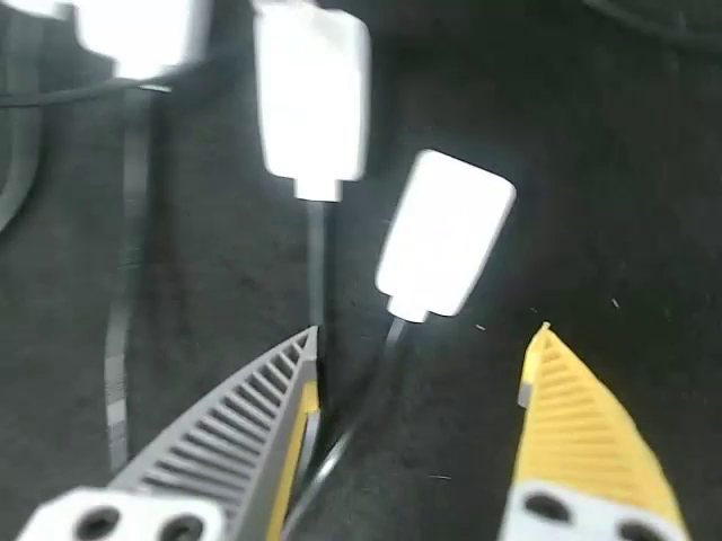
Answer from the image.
If you stretched a string from point <555, 98> straight to the white rectangular plastic block at <442, 248>, how long would it be? [metres] No need to be exact. Answer in a sentence.
In the real scene, point <555, 98> and the white rectangular plastic block at <442, 248> are separated by 0.06m, point to point.
If you stretched a string from point <49, 16> straight to point <536, 88>, how long would it be? [metres] No need to be exact. Answer in a sentence.
In the real scene, point <49, 16> and point <536, 88> are separated by 0.17m, point to point.
If you stretched a string from point <468, 161> straight to point <600, 220>, how long would it be? [metres] No need to be exact. Answer in a sentence.
In the real scene, point <468, 161> and point <600, 220> are separated by 0.05m, point to point.
If you stretched a string from point <571, 303> straight to point <390, 344>, how long would it be? [metres] No need to be exact. Answer in a sentence.
In the real scene, point <571, 303> and point <390, 344> are separated by 0.07m, point to point.
Which is the more distant of point <390, 344> and the white rectangular plastic block at <442, 248>? Answer in a sentence.
As for point <390, 344> and the white rectangular plastic block at <442, 248>, the farther away is point <390, 344>.
what depth is point <571, 303> at
[metres] No need to be exact. Answer in a sentence.
From where the picture was taken, point <571, 303> is about 0.18m away.
